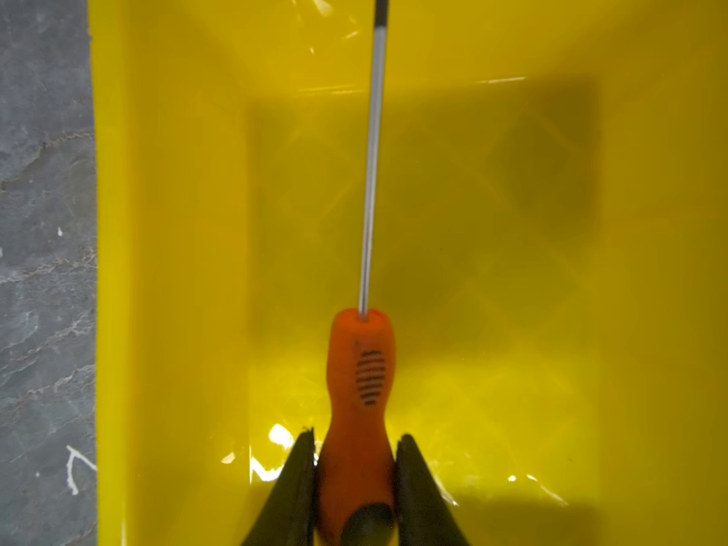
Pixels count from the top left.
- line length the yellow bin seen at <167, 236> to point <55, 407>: 15 cm
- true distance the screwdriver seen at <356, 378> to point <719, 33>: 13 cm
